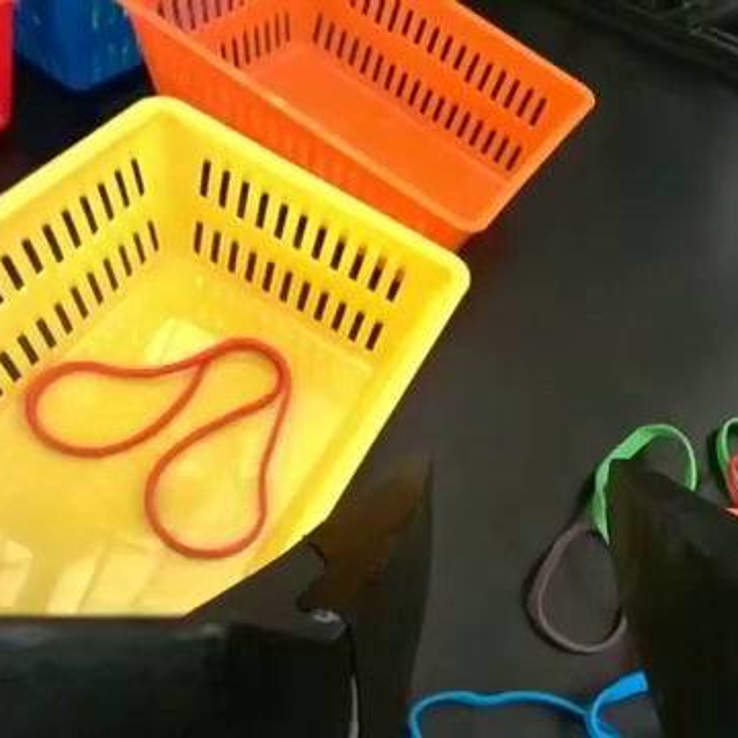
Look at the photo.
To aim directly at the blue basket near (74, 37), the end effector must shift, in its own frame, up.
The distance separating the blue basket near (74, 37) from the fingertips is 24 cm.
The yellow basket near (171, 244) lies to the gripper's left.
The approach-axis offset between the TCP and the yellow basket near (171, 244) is 13 cm.
